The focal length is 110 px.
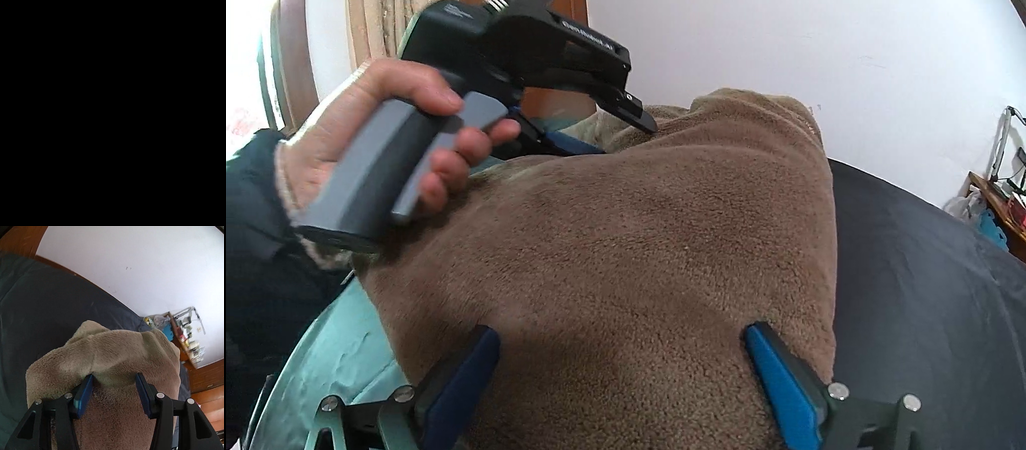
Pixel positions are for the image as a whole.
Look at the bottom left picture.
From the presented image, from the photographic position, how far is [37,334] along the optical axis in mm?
120

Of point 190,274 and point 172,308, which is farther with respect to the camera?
point 172,308

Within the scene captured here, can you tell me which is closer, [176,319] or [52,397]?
[52,397]

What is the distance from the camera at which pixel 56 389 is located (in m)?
0.077

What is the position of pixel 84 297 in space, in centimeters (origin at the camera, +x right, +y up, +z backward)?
(-5.8, 8.6, -20.5)

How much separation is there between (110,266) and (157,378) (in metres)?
1.416

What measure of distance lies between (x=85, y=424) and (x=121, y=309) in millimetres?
251

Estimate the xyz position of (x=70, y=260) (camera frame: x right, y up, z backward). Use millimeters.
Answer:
(-556, 1063, -1066)

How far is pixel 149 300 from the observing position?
145.9 cm

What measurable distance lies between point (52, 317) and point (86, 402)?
13.2 centimetres

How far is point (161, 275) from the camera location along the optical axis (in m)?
1.096

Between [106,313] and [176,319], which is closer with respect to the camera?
[106,313]

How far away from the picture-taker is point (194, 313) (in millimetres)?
1383

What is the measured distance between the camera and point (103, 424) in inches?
2.92

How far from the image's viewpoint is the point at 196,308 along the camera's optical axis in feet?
4.291

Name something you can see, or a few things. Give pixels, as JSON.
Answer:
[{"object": "dark bed", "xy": [26, 308]}, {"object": "fleece", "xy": [112, 350]}]

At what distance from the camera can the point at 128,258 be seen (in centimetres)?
101.7

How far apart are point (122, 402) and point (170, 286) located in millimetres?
1568
